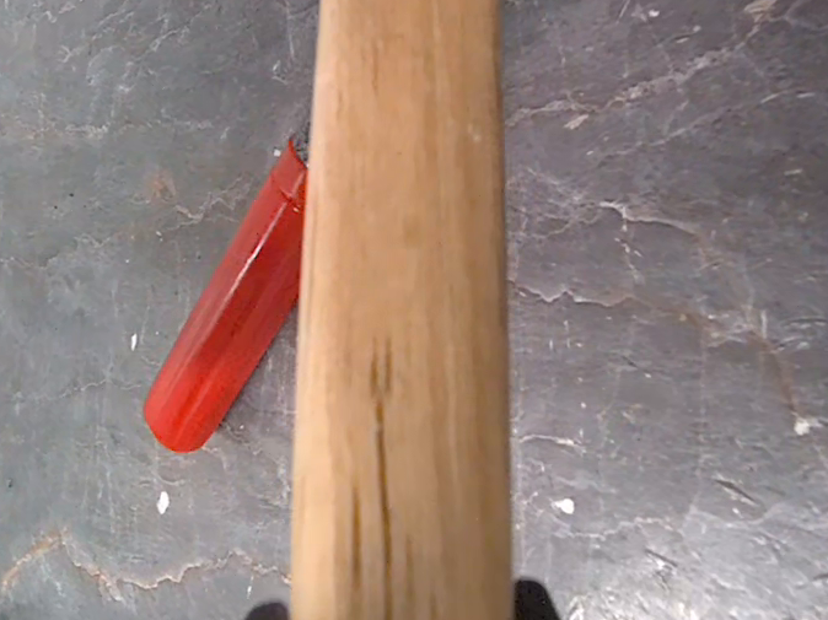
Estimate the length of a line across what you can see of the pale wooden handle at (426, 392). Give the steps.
Real size: about 2.2 cm
Endpoints: (297, 392), (506, 392)
Size in the image = 506 - 297 = 209 px
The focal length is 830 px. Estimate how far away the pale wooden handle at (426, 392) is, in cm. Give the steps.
Distance = focal length * real size / size in the image = 830 * 2.2 / 209 = 8.7 cm
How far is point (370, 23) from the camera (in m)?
0.099
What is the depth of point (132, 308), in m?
0.335
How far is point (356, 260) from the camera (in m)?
0.088
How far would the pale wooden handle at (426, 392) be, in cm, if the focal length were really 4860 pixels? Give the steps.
Distance = focal length * real size / size in the image = 4860 * 2.2 / 209 = 51.2 cm
